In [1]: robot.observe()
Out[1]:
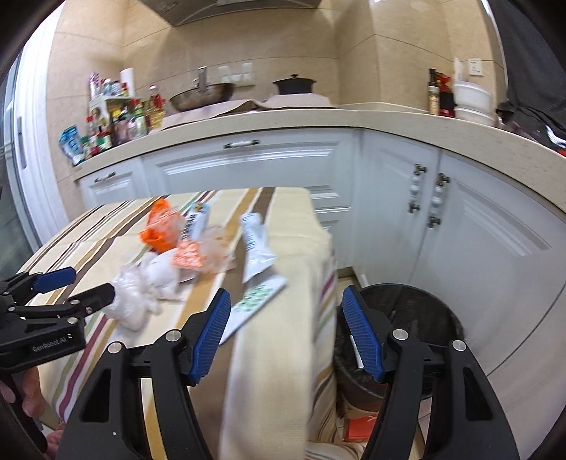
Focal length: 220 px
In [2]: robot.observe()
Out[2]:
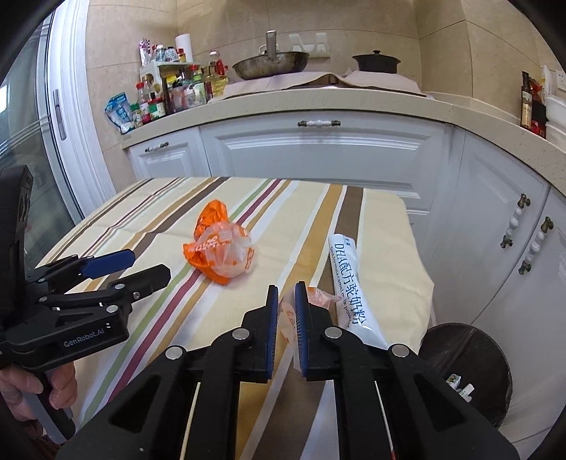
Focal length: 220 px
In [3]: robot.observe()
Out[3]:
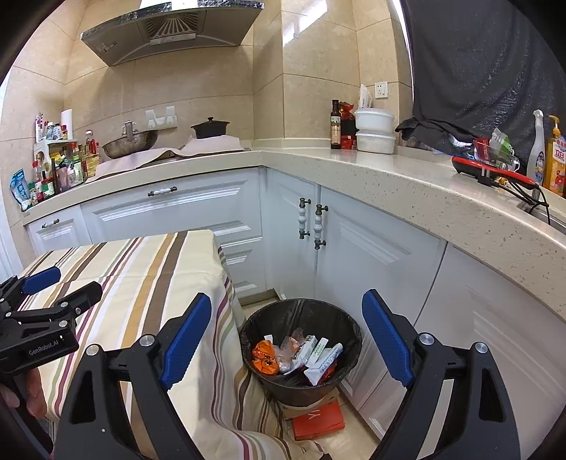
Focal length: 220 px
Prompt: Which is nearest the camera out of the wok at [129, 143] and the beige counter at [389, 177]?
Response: beige counter

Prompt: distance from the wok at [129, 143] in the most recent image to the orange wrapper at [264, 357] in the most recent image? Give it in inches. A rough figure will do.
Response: 39

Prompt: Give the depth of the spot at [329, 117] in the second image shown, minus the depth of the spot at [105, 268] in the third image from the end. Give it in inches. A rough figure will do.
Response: 11

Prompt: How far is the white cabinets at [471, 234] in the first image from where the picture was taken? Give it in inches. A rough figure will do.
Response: 11

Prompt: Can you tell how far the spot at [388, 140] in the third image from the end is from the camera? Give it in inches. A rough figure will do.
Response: 20

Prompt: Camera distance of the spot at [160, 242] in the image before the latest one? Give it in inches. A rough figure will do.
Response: 11

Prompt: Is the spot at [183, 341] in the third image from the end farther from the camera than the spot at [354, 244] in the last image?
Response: no

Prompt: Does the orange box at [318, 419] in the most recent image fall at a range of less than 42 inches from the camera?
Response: yes

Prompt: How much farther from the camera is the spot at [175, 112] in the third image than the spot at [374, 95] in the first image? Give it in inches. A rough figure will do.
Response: 13

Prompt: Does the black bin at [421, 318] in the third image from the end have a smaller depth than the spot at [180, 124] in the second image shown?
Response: yes

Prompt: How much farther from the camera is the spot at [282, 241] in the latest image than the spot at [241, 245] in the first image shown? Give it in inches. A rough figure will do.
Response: 22

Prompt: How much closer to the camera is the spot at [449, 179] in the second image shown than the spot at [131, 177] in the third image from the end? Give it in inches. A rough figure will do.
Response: 5

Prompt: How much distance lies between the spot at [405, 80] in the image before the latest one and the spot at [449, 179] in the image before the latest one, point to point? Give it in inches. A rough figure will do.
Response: 15

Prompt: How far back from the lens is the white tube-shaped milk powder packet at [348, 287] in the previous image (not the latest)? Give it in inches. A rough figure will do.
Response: 6

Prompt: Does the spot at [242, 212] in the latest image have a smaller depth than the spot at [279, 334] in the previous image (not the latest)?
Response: no

